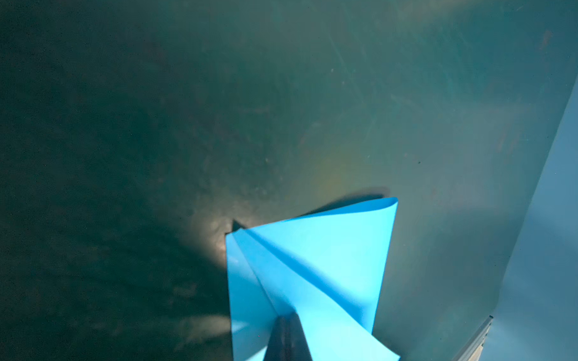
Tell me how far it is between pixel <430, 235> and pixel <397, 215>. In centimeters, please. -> 6.3
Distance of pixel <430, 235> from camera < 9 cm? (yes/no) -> No.
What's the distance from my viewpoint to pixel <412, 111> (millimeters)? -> 115
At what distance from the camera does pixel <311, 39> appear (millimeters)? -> 73
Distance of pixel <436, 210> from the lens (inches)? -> 6.4
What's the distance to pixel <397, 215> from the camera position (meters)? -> 0.131
